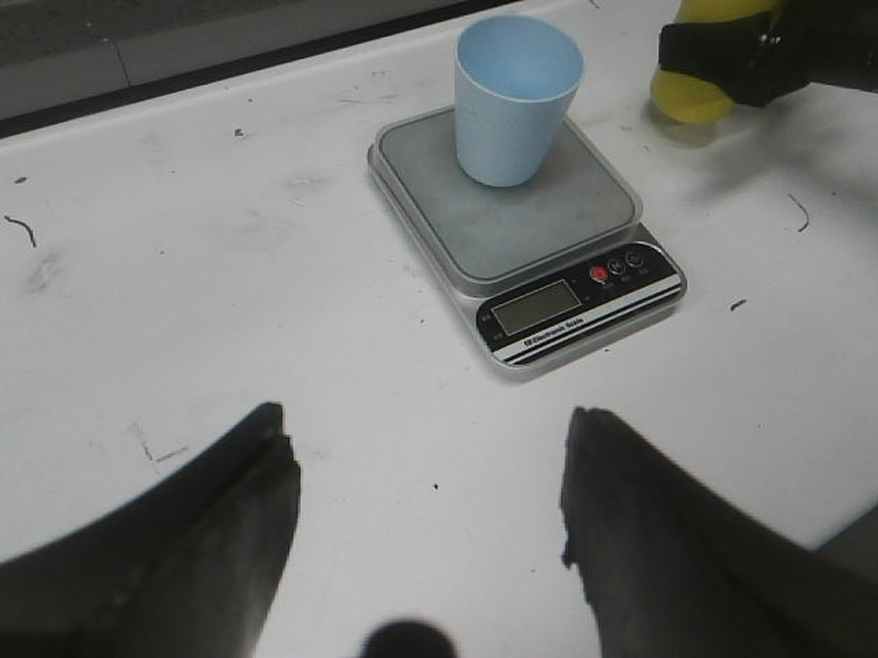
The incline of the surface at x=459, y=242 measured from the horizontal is 1 deg.
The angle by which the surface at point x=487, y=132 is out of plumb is 9 deg.
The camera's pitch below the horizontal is 59 deg.
